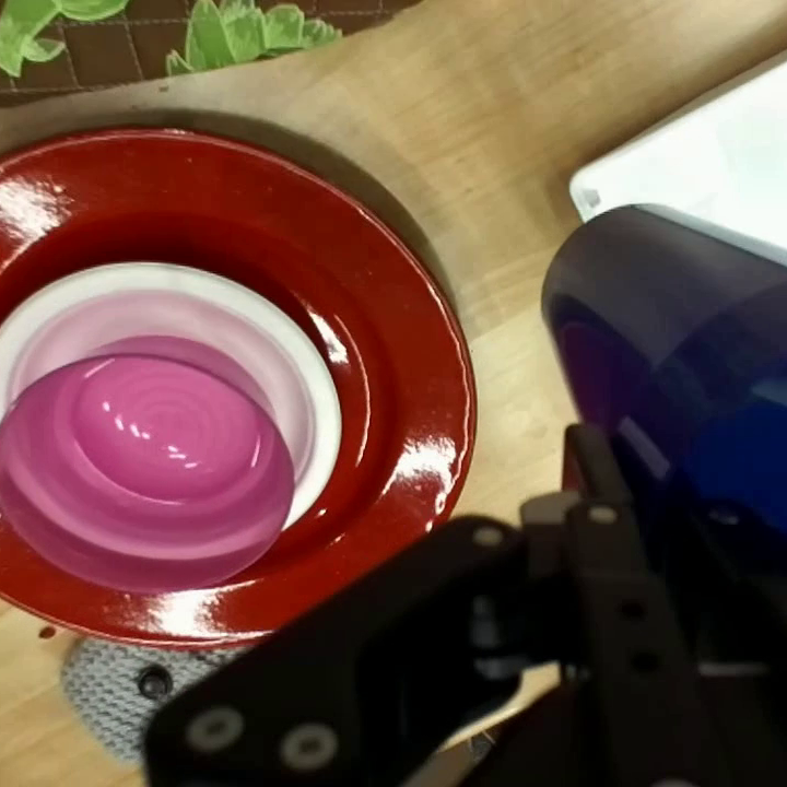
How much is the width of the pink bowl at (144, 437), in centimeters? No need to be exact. About 12 centimeters across.
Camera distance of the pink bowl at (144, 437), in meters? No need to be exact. About 0.37 meters.
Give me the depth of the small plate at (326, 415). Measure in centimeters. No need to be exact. Depth: 36 centimeters.
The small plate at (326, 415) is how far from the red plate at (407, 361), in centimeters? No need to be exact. Straight line: 4 centimeters.
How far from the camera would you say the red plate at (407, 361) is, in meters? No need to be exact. Somewhere near 0.36 meters.
